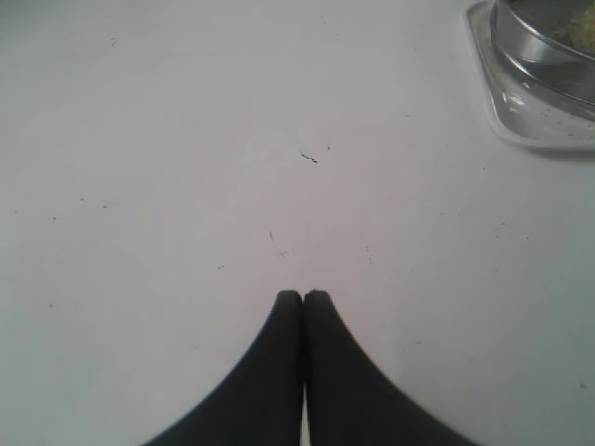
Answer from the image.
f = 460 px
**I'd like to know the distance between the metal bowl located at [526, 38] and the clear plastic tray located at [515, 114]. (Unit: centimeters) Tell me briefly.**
Just about 5.3 centimeters.

